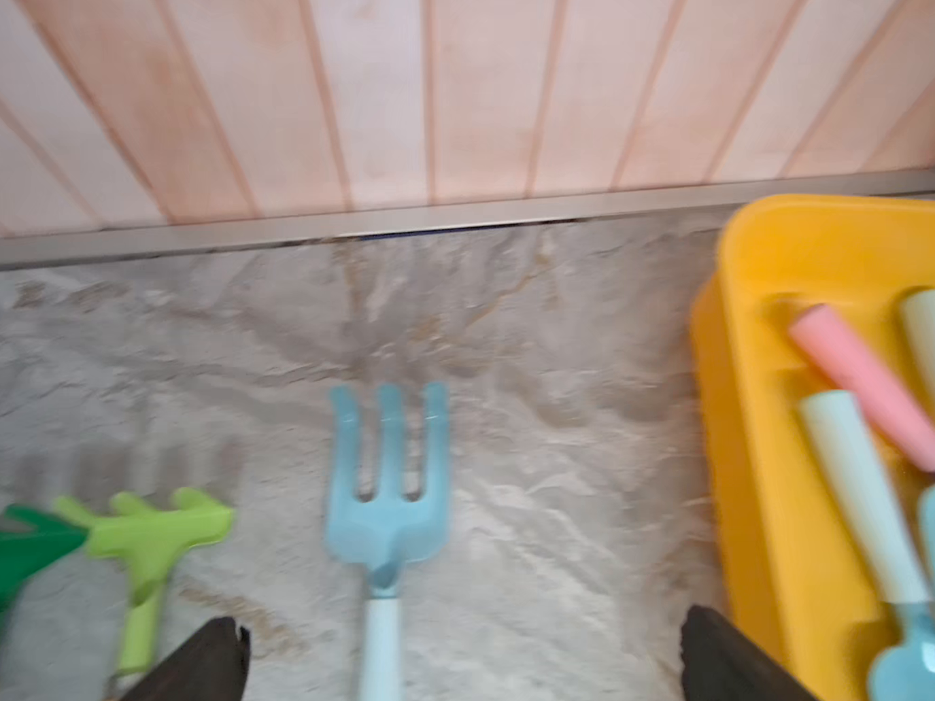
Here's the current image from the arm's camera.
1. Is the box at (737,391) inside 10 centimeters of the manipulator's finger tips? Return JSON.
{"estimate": false}
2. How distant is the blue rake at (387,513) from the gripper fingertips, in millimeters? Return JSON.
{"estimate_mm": 153}
